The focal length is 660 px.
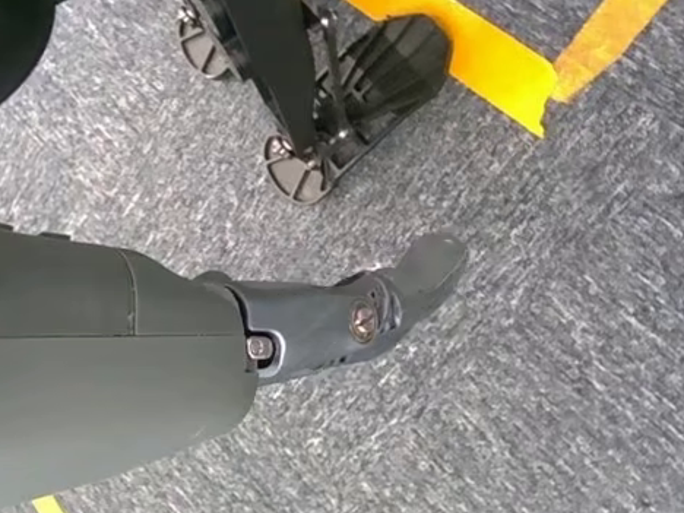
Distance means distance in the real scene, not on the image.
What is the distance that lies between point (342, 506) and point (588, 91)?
451 mm

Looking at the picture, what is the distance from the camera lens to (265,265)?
2.276 ft

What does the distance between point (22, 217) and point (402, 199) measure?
0.539m

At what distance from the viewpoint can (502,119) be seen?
58.0cm

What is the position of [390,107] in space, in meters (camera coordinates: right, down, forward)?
(0.043, -0.135, 0.591)

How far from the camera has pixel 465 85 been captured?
1.946 ft

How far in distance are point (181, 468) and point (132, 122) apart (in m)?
0.411

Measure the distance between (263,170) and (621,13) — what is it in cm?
36.0

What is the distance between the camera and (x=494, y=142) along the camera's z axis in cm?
58.5

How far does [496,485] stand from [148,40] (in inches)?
23.82

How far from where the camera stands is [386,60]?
0.576 metres

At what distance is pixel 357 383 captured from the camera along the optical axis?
25.70 inches

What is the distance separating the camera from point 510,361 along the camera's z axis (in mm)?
588

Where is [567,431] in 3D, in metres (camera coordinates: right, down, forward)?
(0.188, 0.146, 0.571)

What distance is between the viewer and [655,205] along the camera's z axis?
534mm

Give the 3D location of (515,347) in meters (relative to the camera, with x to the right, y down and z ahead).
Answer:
(0.149, 0.078, 0.586)

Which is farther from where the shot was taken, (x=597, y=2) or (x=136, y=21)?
(x=136, y=21)

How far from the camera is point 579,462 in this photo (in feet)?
1.866

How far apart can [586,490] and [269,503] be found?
1.042 feet
